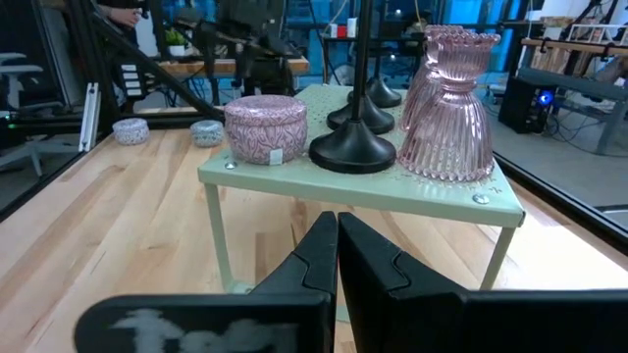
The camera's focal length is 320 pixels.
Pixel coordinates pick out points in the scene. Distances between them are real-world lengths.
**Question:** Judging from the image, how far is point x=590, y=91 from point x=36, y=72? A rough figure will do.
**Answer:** 435 cm

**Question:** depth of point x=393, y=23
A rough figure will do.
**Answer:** 422 cm

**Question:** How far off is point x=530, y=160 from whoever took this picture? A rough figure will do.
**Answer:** 257 cm

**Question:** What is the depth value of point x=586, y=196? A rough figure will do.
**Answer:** 208 cm

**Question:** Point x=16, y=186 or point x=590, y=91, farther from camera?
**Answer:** point x=590, y=91

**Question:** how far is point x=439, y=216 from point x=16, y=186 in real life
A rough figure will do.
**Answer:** 289 cm

